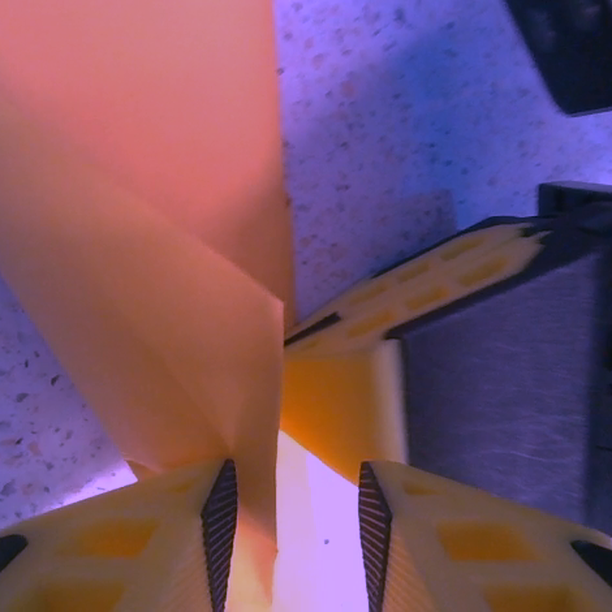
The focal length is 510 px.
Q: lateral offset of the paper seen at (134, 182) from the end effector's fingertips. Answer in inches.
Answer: left by 1.3
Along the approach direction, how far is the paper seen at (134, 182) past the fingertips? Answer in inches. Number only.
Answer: 1.3
